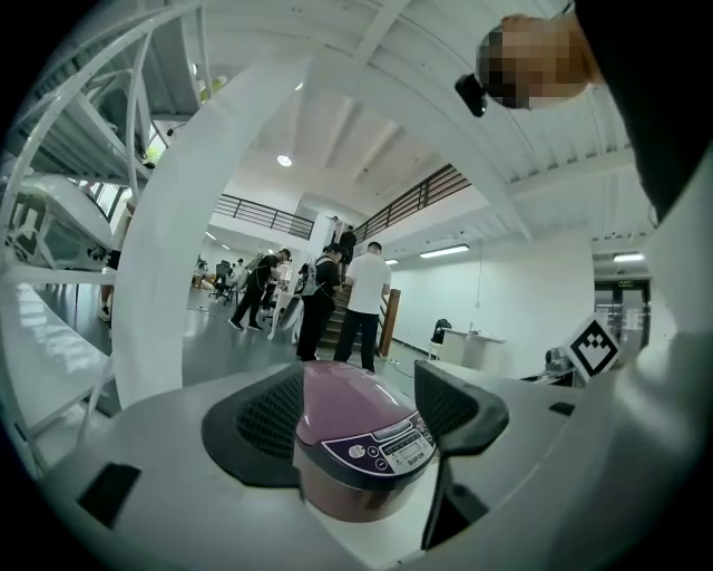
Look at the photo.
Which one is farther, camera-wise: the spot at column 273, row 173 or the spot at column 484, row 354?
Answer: spot at column 273, row 173
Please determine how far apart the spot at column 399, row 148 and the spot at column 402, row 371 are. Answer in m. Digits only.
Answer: 6.50
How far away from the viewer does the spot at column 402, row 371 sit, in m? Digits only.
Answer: 2.31
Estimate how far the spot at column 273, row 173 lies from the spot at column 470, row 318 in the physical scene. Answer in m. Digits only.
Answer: 7.98
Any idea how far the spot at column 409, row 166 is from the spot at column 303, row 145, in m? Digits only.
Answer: 4.15
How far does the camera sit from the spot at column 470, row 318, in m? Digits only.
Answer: 2.81
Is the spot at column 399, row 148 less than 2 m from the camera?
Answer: No.
